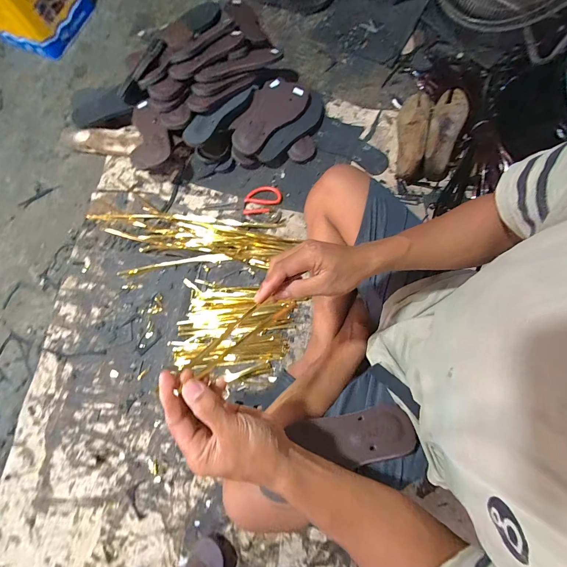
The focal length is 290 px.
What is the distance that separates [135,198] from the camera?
2.559ft

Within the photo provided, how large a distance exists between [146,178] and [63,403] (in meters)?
0.592

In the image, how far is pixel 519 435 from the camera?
223mm

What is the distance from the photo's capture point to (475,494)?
26.8 cm

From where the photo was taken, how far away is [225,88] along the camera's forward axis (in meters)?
0.722

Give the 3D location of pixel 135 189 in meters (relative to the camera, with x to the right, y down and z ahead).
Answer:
(-0.400, -0.255, 0.786)

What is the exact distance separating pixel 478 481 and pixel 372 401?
20.2cm

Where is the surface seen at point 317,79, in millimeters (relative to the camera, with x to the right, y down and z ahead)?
(95, -563, 802)

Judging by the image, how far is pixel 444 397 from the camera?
0.335 meters

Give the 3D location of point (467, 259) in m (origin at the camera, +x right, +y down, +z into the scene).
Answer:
(0.249, -0.033, 0.395)

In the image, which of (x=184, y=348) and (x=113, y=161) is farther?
(x=113, y=161)

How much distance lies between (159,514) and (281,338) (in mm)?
452

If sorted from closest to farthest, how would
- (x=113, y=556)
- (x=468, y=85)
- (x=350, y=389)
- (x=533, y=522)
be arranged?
(x=533, y=522) < (x=350, y=389) < (x=113, y=556) < (x=468, y=85)

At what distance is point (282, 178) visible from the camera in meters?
0.763

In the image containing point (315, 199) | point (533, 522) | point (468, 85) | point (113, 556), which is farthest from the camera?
point (468, 85)

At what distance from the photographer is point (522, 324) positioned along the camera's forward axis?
247 millimetres

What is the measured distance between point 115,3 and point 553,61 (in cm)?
128.0

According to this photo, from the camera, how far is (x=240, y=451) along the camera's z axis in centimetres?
26.1

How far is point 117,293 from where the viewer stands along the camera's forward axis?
73.3 cm

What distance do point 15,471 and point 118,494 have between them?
247 millimetres

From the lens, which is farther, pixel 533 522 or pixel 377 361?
pixel 377 361

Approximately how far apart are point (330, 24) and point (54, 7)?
2.652 ft

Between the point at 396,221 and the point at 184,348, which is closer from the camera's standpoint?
the point at 396,221
